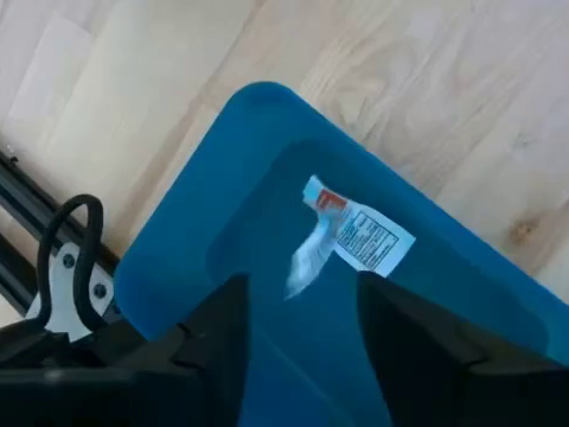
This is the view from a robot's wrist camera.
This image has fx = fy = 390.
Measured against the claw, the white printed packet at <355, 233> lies right.
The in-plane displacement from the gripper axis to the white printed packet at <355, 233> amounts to 3.8 centimetres to the right and 2.3 centimetres down.
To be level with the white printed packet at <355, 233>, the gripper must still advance 9.4 centimetres.
